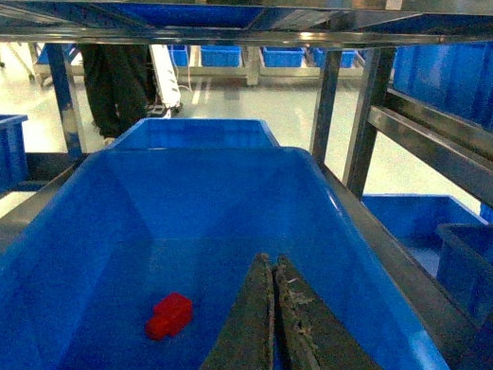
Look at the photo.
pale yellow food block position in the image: not found
the red block width, estimated: 4.4 cm
